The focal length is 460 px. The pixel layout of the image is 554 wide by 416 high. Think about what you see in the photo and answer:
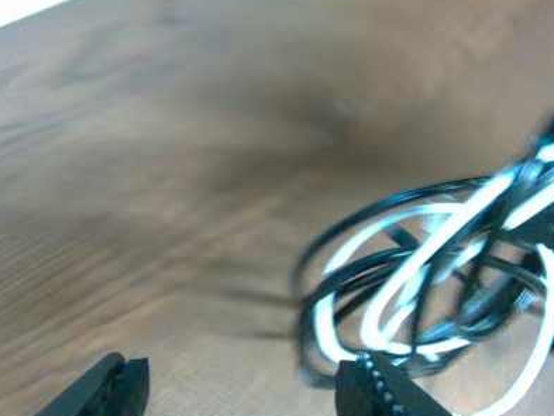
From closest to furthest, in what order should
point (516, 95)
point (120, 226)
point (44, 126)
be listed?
point (120, 226), point (44, 126), point (516, 95)

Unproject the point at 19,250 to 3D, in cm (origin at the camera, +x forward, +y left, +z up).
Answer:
(35.5, 20.9, -3.4)

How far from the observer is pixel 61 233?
0.370 meters

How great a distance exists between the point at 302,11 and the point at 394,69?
13.3 centimetres

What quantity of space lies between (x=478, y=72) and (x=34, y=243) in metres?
0.533

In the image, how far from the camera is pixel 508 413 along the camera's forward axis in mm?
379

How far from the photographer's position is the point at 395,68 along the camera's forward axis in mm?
553

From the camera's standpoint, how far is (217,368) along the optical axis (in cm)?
34.6

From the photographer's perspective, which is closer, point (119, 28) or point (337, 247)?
point (337, 247)

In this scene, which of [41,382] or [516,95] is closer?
[41,382]

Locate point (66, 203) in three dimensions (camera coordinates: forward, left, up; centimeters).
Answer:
(38.4, 18.2, 0.4)

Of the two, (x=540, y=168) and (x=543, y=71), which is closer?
(x=540, y=168)

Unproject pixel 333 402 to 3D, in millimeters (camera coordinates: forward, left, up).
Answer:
(353, -43, -150)

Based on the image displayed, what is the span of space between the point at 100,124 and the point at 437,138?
35.2 cm

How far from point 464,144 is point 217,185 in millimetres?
279

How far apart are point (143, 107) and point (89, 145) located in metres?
0.068

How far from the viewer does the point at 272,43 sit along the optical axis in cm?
53.1

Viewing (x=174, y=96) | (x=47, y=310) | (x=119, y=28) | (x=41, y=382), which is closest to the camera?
(x=41, y=382)

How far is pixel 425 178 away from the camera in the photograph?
0.481 metres

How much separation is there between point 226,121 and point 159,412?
0.275 metres

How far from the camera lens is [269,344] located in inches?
14.32

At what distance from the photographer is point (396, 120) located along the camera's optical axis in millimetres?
512

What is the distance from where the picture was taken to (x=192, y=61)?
493 mm
